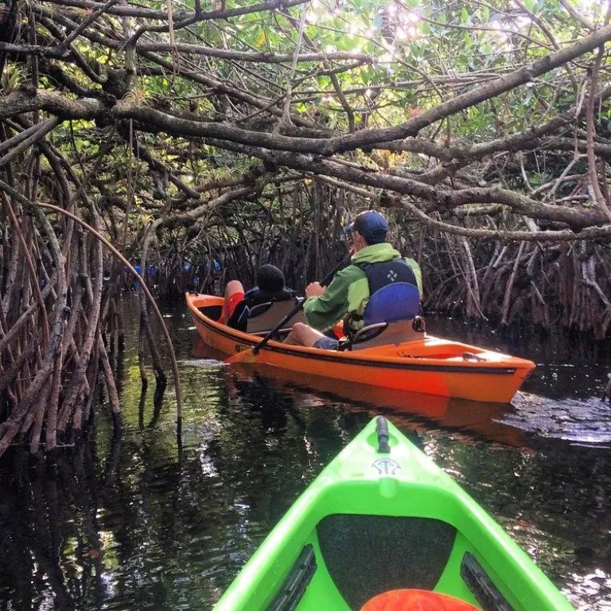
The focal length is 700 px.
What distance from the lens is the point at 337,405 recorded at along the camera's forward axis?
5824 mm

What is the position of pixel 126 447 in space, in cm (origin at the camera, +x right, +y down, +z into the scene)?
(-121, 96, 470)

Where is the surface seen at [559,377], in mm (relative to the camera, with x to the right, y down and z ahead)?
(2399, 679, 6594)

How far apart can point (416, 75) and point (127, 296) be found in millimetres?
15336

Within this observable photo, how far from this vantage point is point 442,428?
5016 mm

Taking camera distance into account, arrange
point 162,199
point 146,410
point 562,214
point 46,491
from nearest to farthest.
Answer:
point 562,214, point 46,491, point 146,410, point 162,199

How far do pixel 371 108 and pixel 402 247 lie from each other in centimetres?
628

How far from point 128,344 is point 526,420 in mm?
6067

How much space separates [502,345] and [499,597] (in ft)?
23.3

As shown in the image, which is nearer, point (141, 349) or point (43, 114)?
point (43, 114)

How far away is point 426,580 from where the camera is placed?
87.4 inches

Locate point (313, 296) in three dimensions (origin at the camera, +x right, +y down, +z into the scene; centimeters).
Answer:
(7, -8, 616)

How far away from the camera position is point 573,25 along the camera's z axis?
452 centimetres

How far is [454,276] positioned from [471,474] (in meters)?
7.20

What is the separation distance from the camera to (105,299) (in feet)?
19.4

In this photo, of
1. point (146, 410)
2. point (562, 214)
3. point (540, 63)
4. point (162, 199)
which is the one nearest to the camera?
point (540, 63)

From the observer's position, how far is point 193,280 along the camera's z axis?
17.2m

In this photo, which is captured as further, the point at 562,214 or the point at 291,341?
the point at 291,341

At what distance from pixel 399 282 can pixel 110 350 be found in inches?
170

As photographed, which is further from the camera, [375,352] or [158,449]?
[375,352]

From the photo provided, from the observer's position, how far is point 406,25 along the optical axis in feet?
14.1

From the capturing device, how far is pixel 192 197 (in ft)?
22.8

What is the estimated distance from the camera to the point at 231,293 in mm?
8594
